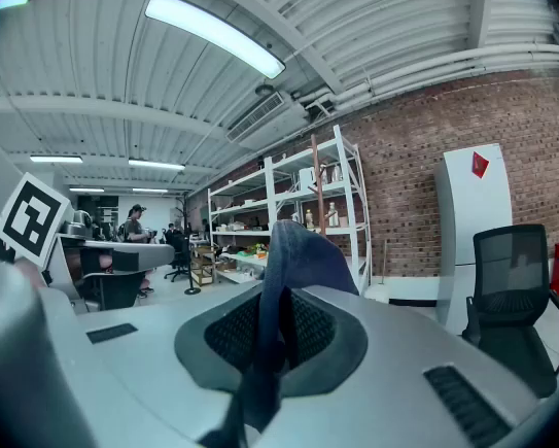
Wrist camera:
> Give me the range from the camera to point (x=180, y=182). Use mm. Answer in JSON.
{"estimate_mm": 5245}
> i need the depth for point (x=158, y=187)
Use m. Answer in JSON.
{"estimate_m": 4.731}
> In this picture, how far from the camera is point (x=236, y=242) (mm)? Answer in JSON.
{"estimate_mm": 3740}
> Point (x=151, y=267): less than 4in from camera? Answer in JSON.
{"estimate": false}
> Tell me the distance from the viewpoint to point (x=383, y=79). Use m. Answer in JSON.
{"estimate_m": 1.005}
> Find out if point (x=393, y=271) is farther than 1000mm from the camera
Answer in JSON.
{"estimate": true}
